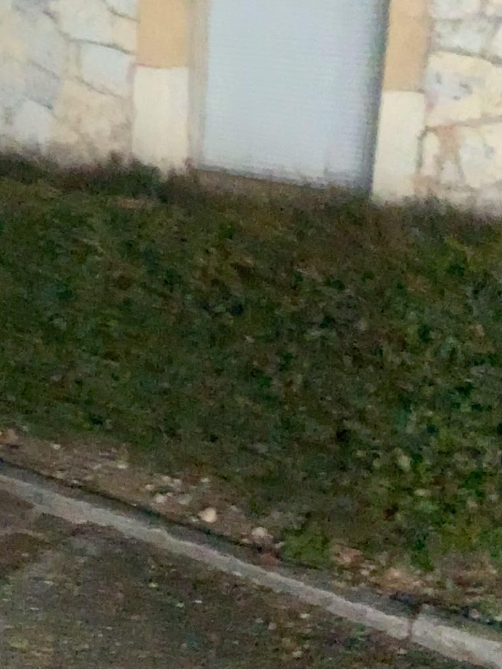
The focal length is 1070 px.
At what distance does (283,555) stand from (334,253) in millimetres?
785

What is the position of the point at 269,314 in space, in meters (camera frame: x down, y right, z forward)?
(-0.05, 0.04, 2.47)

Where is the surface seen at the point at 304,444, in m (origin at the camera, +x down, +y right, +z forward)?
(0.26, 0.12, 2.55)

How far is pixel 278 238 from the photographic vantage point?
2.50m

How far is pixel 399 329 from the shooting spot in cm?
230

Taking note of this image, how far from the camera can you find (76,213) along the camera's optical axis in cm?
278

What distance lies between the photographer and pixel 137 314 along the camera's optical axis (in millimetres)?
2665

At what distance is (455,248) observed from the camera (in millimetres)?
2295

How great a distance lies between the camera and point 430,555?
8.02 ft

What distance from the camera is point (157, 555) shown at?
8.70 feet

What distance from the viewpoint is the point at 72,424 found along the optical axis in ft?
9.57

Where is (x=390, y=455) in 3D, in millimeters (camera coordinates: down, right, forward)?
(269, 308, 2425)

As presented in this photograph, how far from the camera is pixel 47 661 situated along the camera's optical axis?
2269 mm
